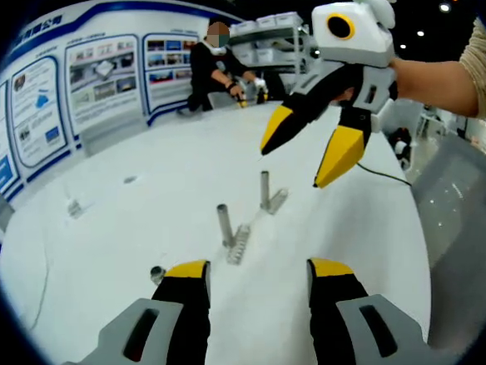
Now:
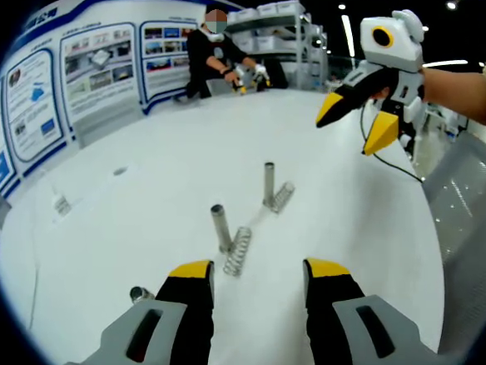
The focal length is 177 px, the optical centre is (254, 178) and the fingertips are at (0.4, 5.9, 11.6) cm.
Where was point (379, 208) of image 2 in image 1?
[369, 211]
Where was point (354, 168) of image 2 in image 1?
[344, 176]
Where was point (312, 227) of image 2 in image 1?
[303, 226]
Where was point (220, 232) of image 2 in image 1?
[224, 228]
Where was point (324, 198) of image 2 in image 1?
[314, 202]
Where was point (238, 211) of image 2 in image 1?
[239, 212]
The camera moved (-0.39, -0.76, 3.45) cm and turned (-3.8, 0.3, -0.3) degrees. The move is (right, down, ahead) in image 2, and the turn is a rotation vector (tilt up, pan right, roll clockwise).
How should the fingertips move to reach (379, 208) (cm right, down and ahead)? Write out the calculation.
In image 1: (369, 211)
Lens distortion: too large to triangulate
Depth: about 20.5 cm
Right of the camera: about 17.7 cm
Down from the camera: about 4.3 cm
Offset = (right, down, depth) - fingertips = (17.7, 4.3, 20.5) - (0.4, 5.9, 11.6) = (17.3, -1.6, 8.9) cm
Between the fingers? no
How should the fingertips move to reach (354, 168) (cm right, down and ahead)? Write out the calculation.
In image 1: (344, 176)
Lens distortion: too large to triangulate
Depth: about 29.6 cm
Right of the camera: about 18.9 cm
Down from the camera: about -1.8 cm
Offset = (right, down, depth) - fingertips = (18.9, -1.8, 29.6) - (0.4, 5.9, 11.6) = (18.5, -7.7, 18.0) cm
Between the fingers? no
